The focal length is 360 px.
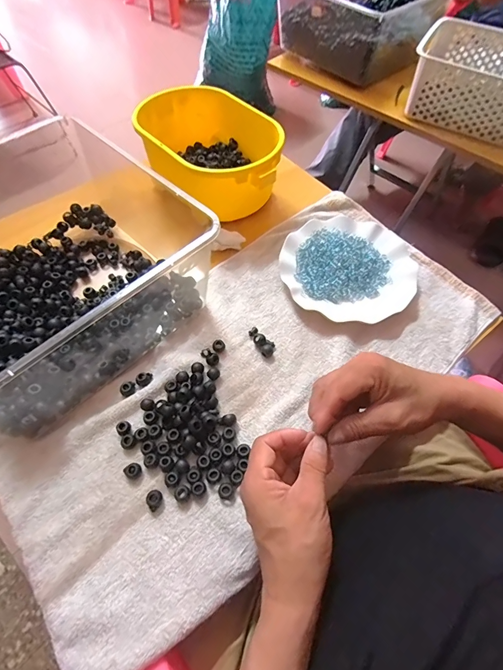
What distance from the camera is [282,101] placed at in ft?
5.473

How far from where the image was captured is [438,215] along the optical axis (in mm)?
1358

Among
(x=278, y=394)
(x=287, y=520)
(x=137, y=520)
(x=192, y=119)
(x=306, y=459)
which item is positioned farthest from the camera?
(x=192, y=119)

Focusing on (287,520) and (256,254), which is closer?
(287,520)

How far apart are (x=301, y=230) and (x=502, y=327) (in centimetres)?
96.1

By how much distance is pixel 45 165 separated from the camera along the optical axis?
1478 mm

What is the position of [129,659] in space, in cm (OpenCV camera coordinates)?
(-9.9, 26.5, 29.3)

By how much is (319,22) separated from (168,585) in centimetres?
104.2

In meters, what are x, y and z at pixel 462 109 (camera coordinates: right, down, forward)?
(0.408, -0.437, 0.694)

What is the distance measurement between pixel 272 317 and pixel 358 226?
0.659ft

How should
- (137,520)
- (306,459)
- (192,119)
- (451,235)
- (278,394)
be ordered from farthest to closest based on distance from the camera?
(451,235) > (192,119) > (278,394) > (137,520) > (306,459)

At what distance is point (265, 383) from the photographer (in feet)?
1.397

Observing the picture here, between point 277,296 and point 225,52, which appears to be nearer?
point 277,296

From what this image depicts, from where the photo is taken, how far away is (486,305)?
1.607 feet

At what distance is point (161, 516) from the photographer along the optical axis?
0.350 meters

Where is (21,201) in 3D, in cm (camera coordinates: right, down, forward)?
(-96.0, -55.7, 150.2)

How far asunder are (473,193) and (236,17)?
3.569 feet

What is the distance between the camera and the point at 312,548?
26.5 cm

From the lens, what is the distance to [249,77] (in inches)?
58.90

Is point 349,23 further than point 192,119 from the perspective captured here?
Yes

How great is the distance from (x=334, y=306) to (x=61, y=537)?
1.285 feet

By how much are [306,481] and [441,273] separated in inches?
15.29

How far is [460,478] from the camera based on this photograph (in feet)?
1.339
